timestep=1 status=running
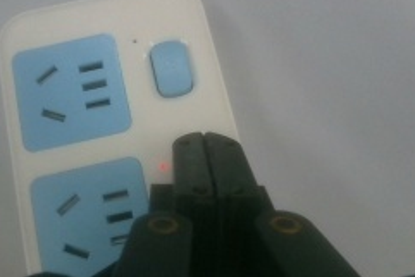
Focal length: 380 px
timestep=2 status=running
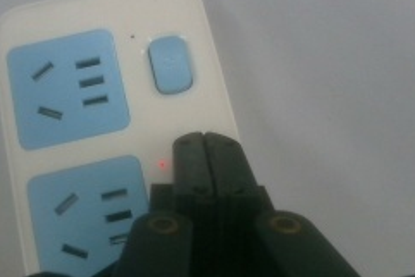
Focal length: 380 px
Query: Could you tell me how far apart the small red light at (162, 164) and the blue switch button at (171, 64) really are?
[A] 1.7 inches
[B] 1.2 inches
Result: B
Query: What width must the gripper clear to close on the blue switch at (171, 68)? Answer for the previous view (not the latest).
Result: 0.4 inches
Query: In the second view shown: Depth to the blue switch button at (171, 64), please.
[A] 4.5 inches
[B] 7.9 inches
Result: A
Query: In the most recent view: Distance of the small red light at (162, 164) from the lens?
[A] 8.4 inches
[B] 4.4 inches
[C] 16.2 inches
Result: B
